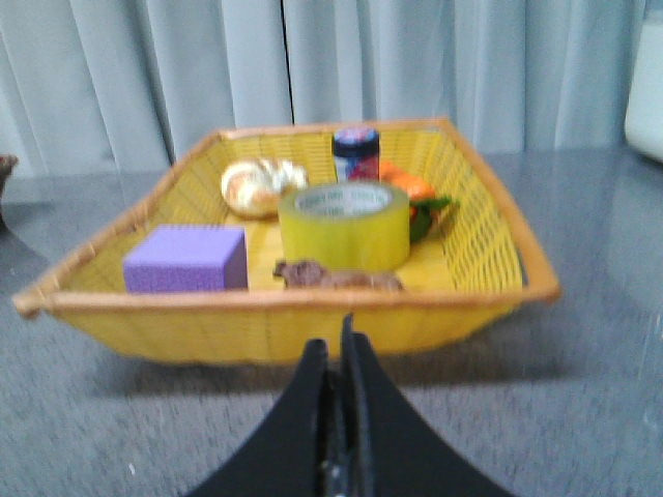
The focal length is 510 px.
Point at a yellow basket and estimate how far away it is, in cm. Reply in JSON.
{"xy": [463, 279], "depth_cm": 36.6}
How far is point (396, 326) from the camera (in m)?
0.28
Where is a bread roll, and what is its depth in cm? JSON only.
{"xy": [254, 183], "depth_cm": 51.6}
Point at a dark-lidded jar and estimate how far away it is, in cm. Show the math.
Pixel: (355, 147)
Opposite edges: (334, 154), (378, 153)
Size in the image = √((378 - 334)² + (154 - 153)²) = 44 px
Physical size ≈ 4.4 cm
Distance from the camera = focal length × physical size / size in the image = 510 × 4.4 / 44 = 51.0 cm
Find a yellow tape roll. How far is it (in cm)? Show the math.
Pixel: (350, 225)
Opposite edges: (281, 226), (408, 226)
Size in the image = 408 - 281 = 127 px
Physical size ≈ 10.2 cm
Distance from the camera = focal length × physical size / size in the image = 510 × 10.2 / 127 = 41.0 cm
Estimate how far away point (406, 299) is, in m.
0.26
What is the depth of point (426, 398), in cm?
28.6
